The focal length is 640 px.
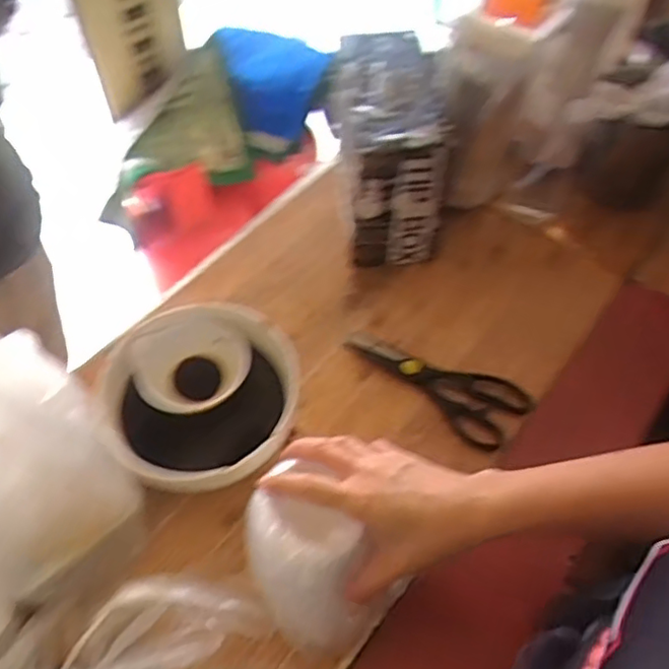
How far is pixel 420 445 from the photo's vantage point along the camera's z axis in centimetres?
63.7

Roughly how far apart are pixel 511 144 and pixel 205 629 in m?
0.686

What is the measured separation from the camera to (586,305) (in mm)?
754

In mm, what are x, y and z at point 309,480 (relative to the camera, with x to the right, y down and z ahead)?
(-20, 109, 483)

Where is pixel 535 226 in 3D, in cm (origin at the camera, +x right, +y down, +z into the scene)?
(24.9, -13.4, 80.5)

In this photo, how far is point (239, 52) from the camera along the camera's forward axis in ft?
4.321

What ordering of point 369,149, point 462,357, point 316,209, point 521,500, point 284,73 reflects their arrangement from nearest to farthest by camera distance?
point 521,500
point 369,149
point 462,357
point 316,209
point 284,73

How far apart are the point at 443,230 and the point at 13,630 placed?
59.4 centimetres

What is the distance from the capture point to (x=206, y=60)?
1326 mm

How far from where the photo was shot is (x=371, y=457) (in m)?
0.503

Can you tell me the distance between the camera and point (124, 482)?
52.1 centimetres

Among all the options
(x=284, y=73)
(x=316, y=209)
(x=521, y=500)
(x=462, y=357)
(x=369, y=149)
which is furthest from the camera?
(x=284, y=73)

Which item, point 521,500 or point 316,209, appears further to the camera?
point 316,209

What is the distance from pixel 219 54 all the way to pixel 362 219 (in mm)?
822

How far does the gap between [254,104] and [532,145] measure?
76.2 centimetres

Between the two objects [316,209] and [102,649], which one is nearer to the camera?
[102,649]

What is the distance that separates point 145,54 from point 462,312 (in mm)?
986

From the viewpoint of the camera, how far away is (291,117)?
1.440 metres

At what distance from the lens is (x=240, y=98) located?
4.577 ft

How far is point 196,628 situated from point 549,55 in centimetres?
62.0

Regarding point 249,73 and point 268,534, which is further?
point 249,73

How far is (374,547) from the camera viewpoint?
0.464 m

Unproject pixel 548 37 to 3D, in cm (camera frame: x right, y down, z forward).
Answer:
(21.2, -29.6, 63.7)
